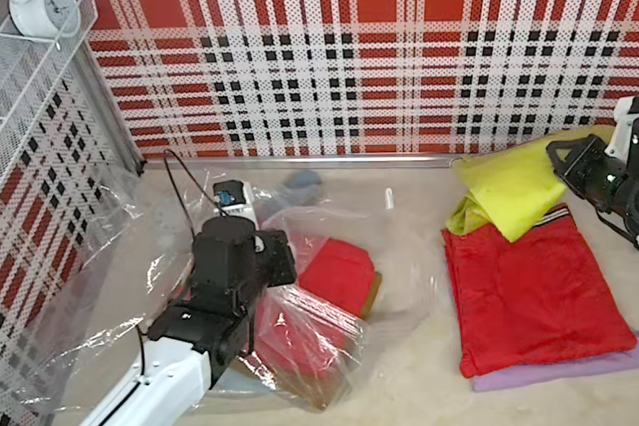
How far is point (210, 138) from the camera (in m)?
1.249
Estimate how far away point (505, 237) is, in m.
0.816
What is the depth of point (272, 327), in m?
0.841
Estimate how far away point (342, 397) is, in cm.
85.0
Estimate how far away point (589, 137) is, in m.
0.731
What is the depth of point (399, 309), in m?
0.987
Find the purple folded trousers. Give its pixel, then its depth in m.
(505, 379), 0.909 m
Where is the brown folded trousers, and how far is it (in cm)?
(318, 392), 83.0 cm
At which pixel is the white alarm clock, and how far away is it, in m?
(45, 7), 0.814 m
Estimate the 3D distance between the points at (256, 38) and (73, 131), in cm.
36.8
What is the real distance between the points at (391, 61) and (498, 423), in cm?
66.0
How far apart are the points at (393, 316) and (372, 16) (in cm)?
51.5
